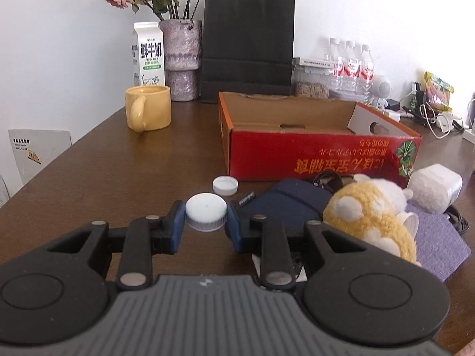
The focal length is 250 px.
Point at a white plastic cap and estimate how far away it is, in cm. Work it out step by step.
Pixel: (206, 212)
Edges: (206, 192), (206, 232)
Span in the image = 232 − 192 = 40 px
Physical span ≈ 2.2 cm
Depth = focal length × physical span ÷ span in the image = 250 × 2.2 ÷ 40 = 13.8 cm
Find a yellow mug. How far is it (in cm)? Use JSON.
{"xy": [148, 108], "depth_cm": 46.8}
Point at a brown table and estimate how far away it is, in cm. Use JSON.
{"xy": [108, 173], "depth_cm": 33.3}
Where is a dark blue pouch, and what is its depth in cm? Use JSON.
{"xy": [288, 199], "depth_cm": 21.4}
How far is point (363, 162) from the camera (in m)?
0.31
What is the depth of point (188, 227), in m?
0.24
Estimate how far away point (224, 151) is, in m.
0.36
